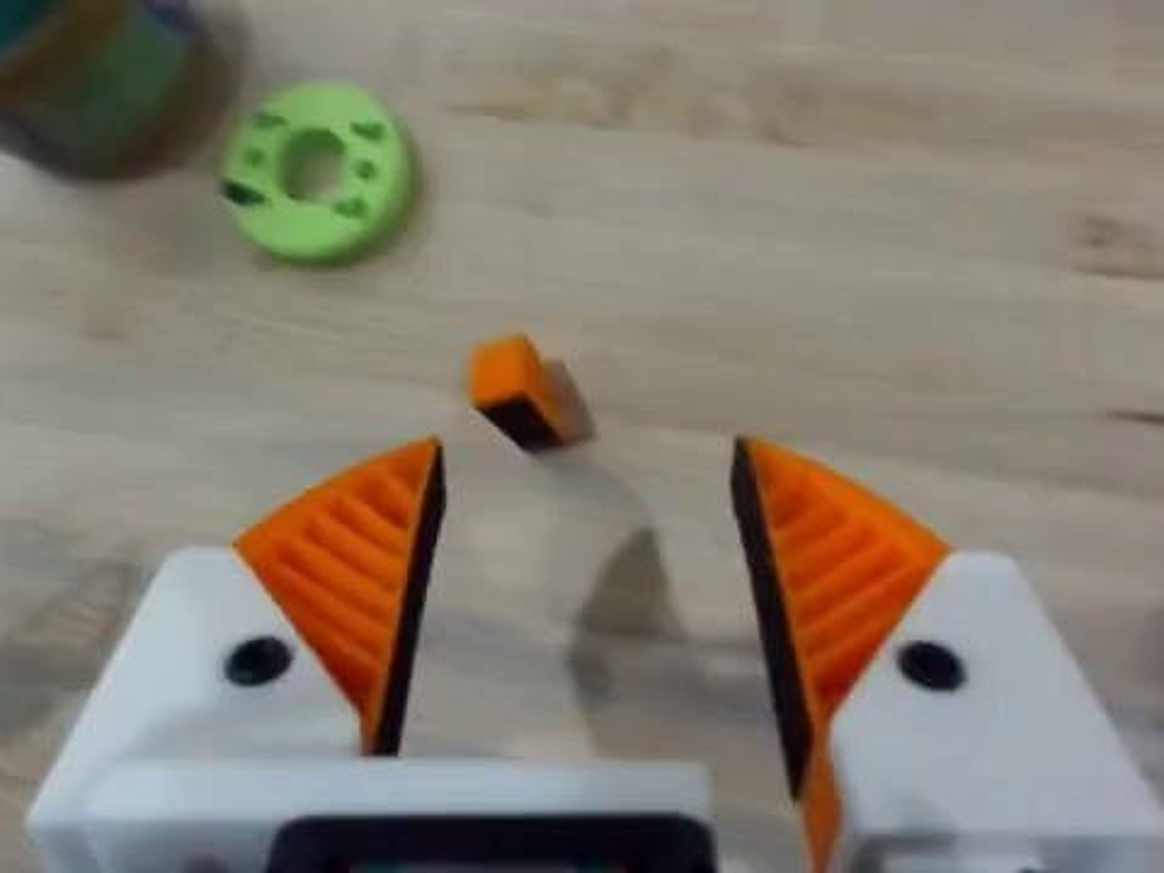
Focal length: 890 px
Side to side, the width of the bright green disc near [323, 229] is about 3.5 in.
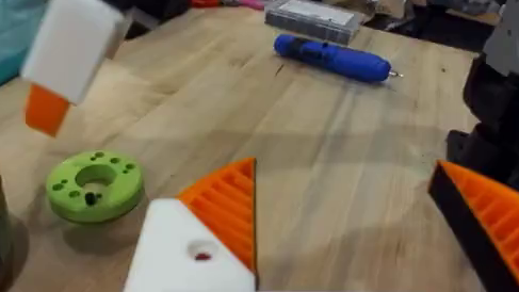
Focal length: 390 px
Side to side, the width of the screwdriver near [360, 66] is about 1.7 in.
